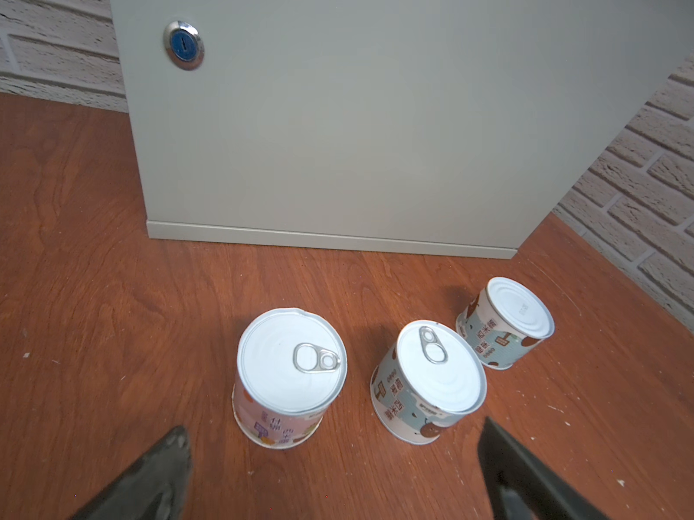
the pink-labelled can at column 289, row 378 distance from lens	190 millimetres
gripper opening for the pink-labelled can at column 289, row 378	69 millimetres
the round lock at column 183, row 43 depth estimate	207 millimetres
